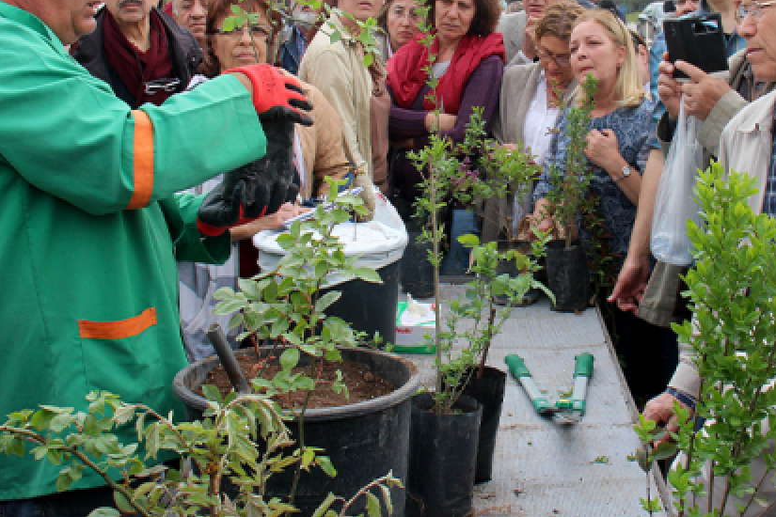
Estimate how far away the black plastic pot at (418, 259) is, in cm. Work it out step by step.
Endpoints: (415, 219), (417, 299)
True span: about 37.6 cm
Span in the image = sqrt((417 - 415)^2 + (299 - 219)^2) = 80 px
Focal length: about 830 px
Depth = focal length * true span / span in the image = 830 * 37.6 / 80 = 390.1 cm
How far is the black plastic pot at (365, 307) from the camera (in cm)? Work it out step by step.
Endpoints: (393, 261), (393, 344)
True span: about 26.5 cm
Span in the image = 344 - 261 = 83 px
Depth = focal length * true span / span in the image = 830 * 26.5 / 83 = 265.0 cm
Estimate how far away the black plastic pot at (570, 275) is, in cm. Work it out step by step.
Endpoints: (563, 239), (570, 311)
True span: about 33.1 cm
Span in the image = sqrt((570 - 563)^2 + (311 - 239)^2) = 72 px
Depth = focal length * true span / span in the image = 830 * 33.1 / 72 = 381.6 cm
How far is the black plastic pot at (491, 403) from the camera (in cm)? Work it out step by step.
Endpoints: (492, 366), (475, 482)
True span: about 34.1 cm
Span in the image = sqrt((492 - 475)^2 + (482 - 366)^2) = 117 px
Depth = focal length * true span / span in the image = 830 * 34.1 / 117 = 241.9 cm
